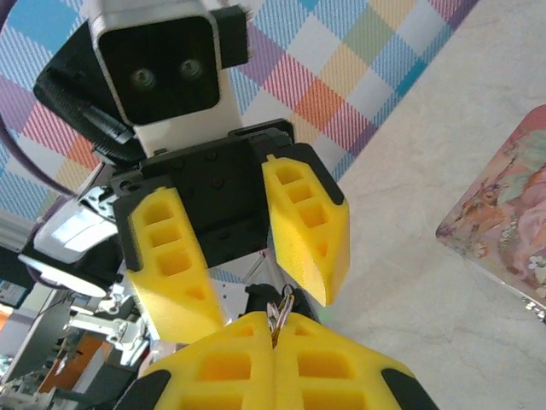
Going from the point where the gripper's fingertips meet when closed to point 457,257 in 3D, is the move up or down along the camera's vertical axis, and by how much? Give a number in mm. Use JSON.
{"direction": "down", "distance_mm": 32}

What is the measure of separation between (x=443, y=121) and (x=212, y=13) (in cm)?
55.9

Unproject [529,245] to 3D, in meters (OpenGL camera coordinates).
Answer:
(0.232, -0.035, -0.295)

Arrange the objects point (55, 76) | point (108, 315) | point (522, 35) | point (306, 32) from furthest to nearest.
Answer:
point (108, 315) → point (306, 32) → point (522, 35) → point (55, 76)

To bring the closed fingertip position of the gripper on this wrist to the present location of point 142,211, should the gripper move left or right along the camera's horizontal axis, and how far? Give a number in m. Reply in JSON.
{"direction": "left", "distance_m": 0.051}

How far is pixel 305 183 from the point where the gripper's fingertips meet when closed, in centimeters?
6.7

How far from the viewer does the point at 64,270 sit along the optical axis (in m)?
0.430

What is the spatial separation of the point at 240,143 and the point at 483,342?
1.215 feet

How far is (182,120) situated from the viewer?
0.162m

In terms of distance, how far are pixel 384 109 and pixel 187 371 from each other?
829 mm

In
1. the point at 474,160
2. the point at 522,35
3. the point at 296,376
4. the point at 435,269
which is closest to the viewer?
the point at 296,376

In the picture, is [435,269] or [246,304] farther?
[246,304]

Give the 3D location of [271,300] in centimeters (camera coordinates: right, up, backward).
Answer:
(0.4, -15.2, -54.4)

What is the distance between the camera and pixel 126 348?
4.333 ft

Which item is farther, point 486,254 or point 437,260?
point 437,260

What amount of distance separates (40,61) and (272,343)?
2.370 feet

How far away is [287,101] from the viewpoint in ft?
2.428

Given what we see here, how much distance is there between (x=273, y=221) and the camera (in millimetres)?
150

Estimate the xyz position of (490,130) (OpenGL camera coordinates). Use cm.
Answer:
(32.7, 11.2, -48.9)

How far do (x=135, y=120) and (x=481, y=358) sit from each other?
414mm

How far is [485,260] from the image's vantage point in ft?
1.049

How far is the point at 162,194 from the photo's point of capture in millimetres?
137

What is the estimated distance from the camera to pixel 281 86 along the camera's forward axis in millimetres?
726

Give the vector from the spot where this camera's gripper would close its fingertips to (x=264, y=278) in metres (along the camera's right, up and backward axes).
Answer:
(-0.013, -0.136, -0.709)

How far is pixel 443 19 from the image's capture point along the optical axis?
0.735 meters

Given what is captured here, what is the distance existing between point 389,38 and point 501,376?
667 mm

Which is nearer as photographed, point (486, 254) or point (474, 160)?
point (486, 254)
